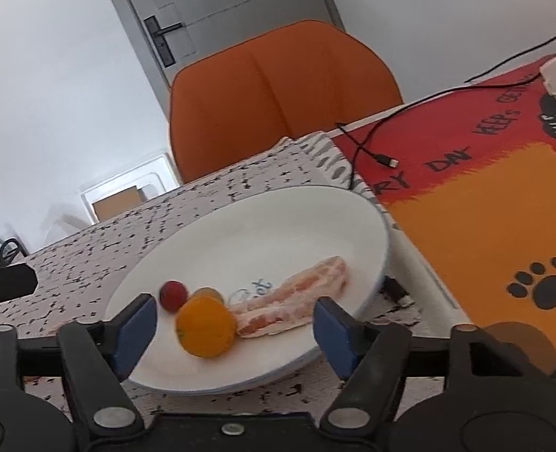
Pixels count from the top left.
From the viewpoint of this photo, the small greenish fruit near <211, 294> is 25.6cm away.
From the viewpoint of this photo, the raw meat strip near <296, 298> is 23.4cm away.
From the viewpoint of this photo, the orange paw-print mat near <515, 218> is 26.0cm away.
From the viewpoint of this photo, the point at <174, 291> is 28.8cm away.
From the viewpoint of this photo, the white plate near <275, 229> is 32.7cm away.
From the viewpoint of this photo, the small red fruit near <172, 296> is 28.7cm away.
